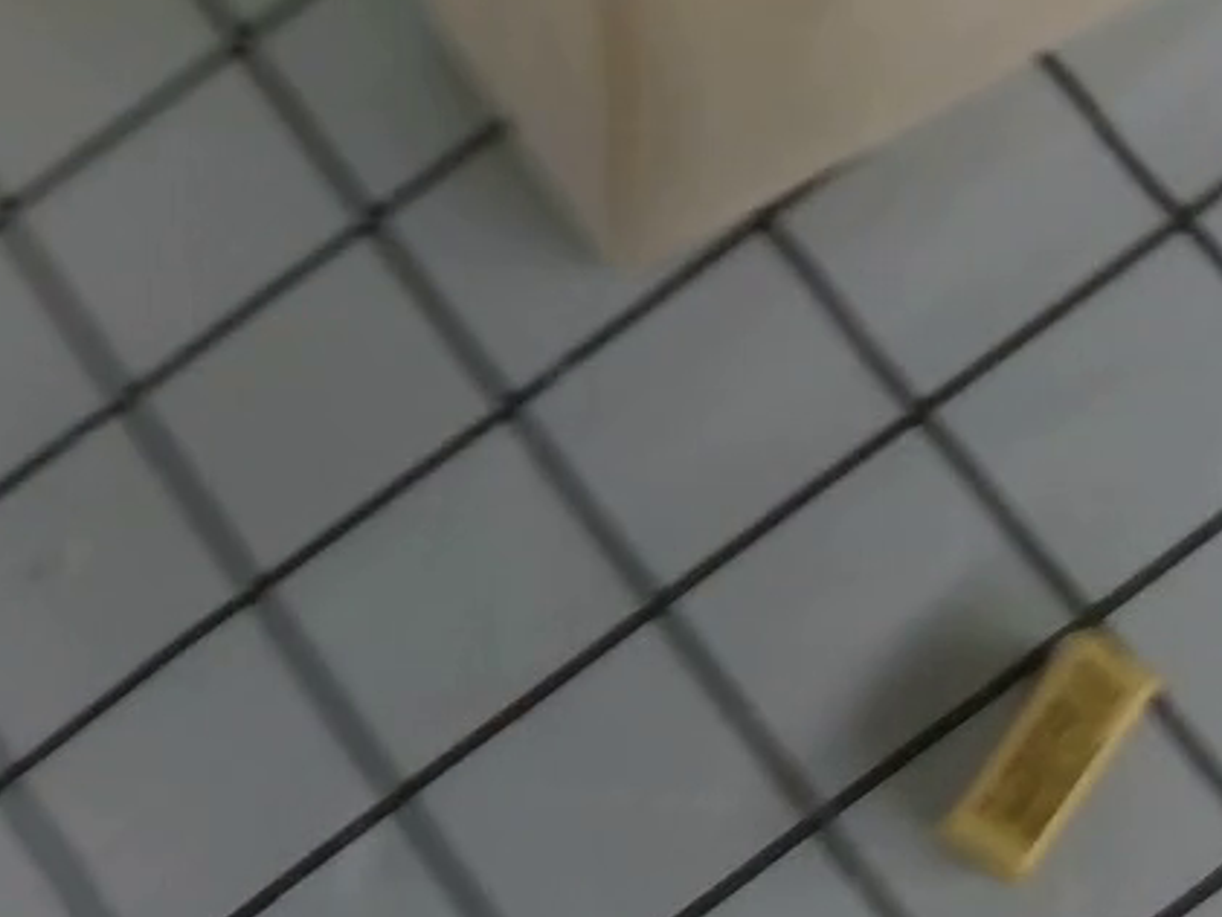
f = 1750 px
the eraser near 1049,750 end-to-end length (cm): 4
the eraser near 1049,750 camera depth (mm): 258
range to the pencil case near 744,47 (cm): 25
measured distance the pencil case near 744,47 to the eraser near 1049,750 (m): 0.11
